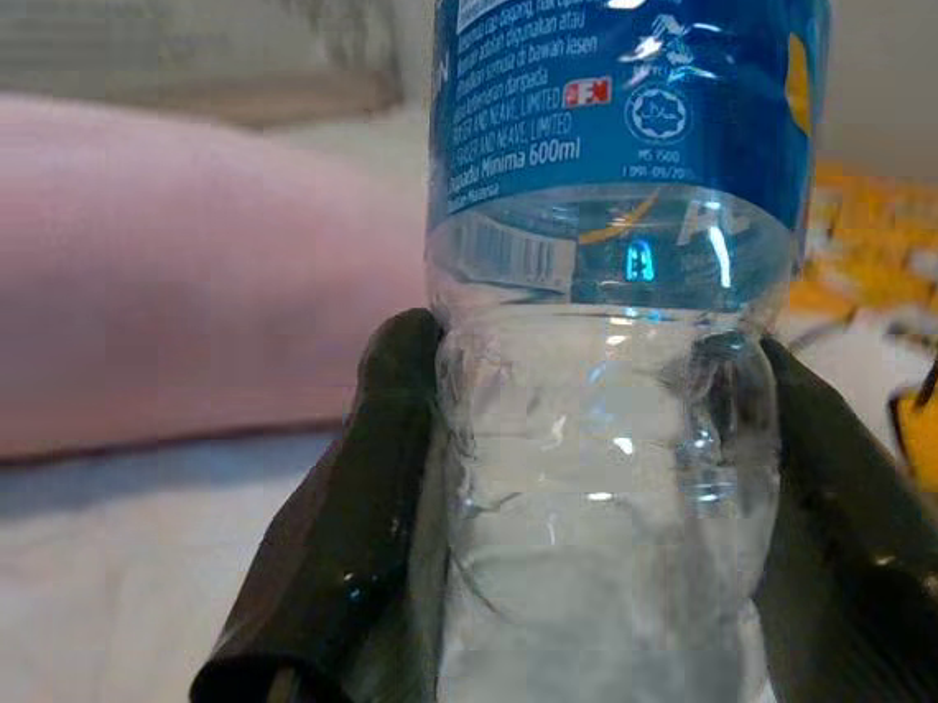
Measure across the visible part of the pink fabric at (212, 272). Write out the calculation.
True size: about 14.4 cm
Opposite edges: (212, 127), (212, 432)
Size in pixels = 432 - 127 = 305 px
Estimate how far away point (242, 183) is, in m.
0.294
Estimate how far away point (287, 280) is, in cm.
28.8
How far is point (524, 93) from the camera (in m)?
0.076
